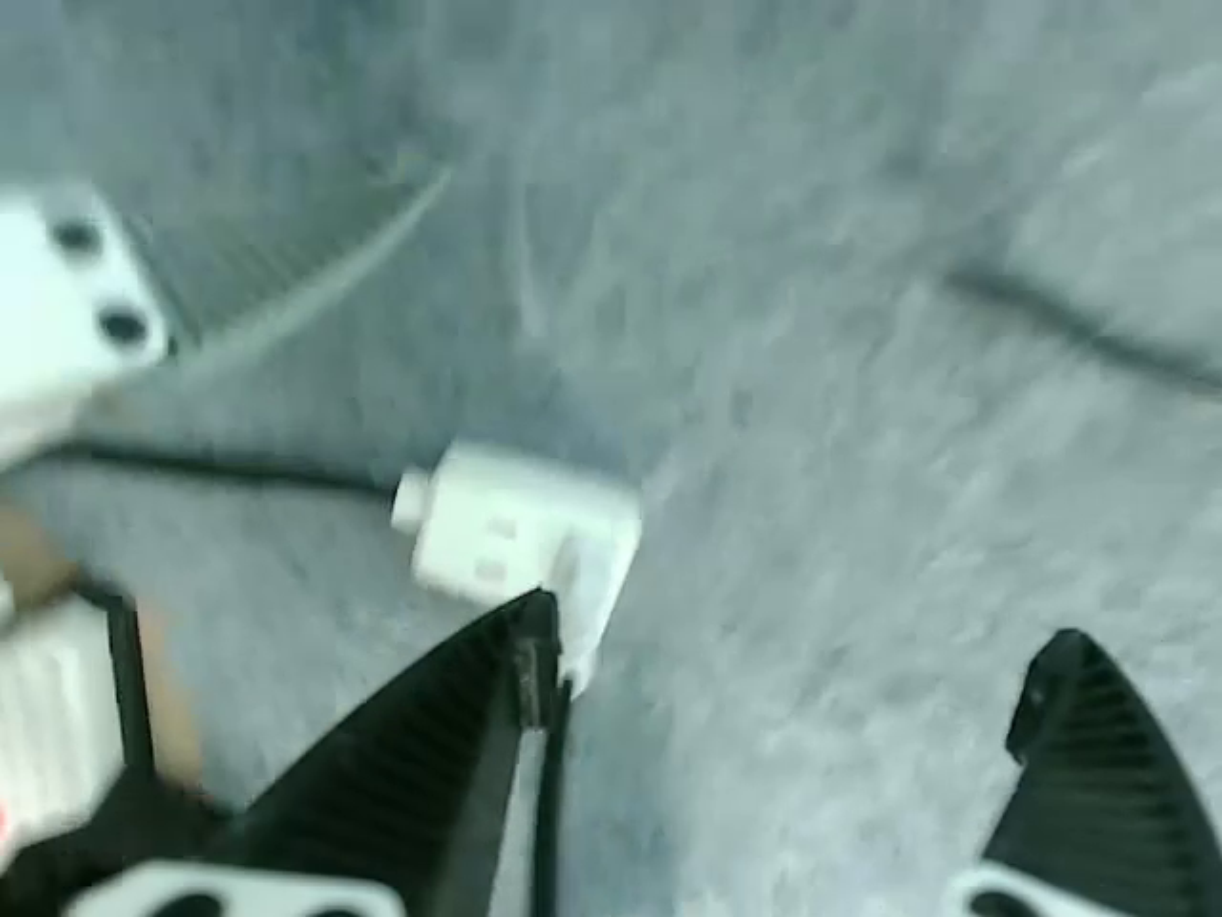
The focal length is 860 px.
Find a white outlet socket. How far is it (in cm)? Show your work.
Position in the image: (518, 537)
Opposite edges: (392, 515), (617, 596)
Span in pixels = √((617 − 392)² + (596 − 515)²) = 239 px
Real span ≈ 5.6 cm
Depth = focal length × real span / span in pixels = 860 × 5.6 / 239 = 20.2 cm
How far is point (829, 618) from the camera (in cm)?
22.5
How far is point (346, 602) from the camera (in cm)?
22.3
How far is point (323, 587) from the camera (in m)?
0.22
